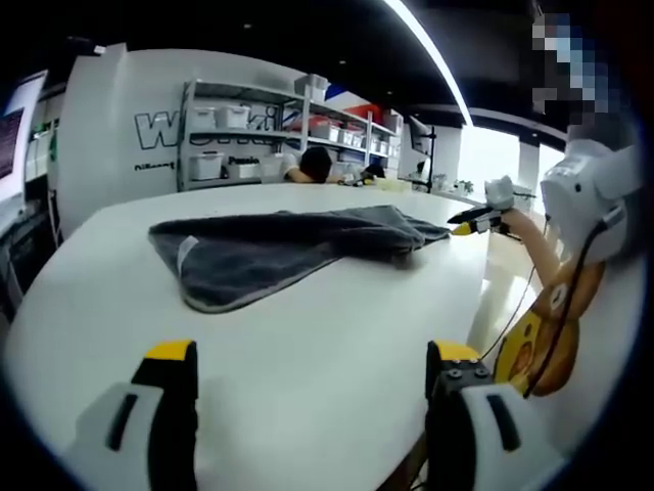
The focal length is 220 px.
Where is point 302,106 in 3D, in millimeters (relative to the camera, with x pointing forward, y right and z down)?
(2709, -291, -2038)

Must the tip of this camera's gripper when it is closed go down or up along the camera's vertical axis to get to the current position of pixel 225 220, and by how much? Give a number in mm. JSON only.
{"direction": "up", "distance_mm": 97}

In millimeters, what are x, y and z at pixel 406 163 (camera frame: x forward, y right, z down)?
(5182, 2230, -2197)

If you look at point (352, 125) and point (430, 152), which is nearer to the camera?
point (430, 152)

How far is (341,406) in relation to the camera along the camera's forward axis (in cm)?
11.3

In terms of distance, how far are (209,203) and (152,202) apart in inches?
13.77

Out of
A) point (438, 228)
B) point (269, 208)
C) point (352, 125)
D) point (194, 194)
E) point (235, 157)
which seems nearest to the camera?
point (438, 228)

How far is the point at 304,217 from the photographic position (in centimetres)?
36.1

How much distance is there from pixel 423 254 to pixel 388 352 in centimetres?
27.7

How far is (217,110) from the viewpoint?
182.7 cm

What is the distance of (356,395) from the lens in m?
0.12

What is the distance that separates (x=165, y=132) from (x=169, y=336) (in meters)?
2.63

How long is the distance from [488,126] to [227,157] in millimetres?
6139

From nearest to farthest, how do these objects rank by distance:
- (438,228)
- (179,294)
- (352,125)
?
1. (179,294)
2. (438,228)
3. (352,125)

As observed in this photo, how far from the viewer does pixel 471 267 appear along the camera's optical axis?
34.6 centimetres

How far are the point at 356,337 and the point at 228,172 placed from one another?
2430 mm

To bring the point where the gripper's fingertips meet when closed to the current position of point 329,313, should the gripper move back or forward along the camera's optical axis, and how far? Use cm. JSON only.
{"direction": "forward", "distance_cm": 8.7}

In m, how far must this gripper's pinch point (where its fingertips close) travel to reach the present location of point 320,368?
0.05

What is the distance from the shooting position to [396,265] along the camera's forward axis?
0.33 metres

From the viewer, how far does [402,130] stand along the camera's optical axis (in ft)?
16.25

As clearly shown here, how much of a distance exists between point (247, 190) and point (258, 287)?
933 millimetres

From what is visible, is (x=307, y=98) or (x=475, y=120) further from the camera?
(x=475, y=120)

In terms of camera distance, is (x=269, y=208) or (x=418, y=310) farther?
(x=269, y=208)

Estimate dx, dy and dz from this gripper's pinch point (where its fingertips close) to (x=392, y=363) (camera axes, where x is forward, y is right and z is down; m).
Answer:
(0.026, 0.060, 0.046)

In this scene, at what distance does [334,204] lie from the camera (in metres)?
0.81

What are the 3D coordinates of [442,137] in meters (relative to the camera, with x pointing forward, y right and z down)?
(4.920, 3.438, -3.080)

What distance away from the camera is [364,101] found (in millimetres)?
4239
